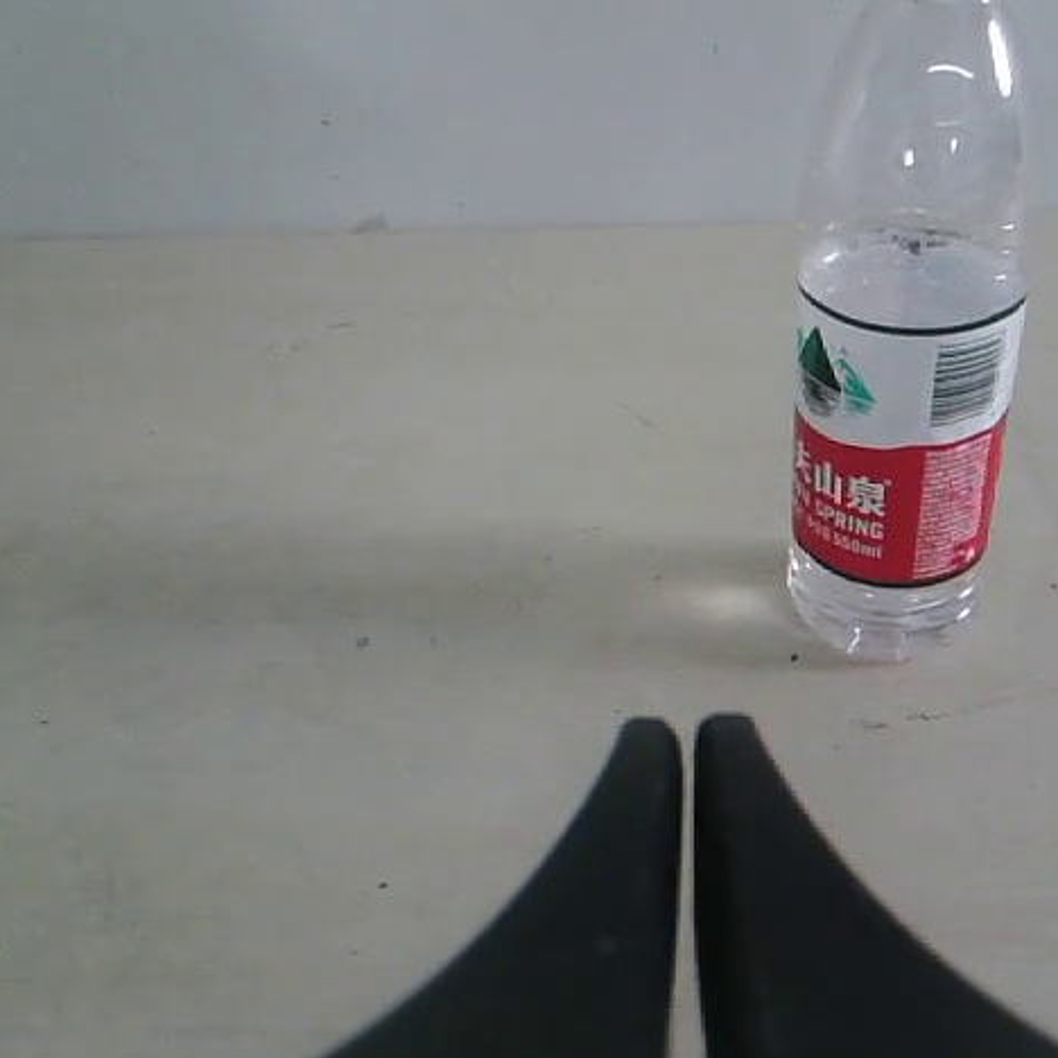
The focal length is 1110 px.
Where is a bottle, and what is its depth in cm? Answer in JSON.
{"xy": [914, 292], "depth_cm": 29.8}
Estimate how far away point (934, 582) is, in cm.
34.7
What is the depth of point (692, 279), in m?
0.606
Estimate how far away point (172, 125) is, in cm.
64.1
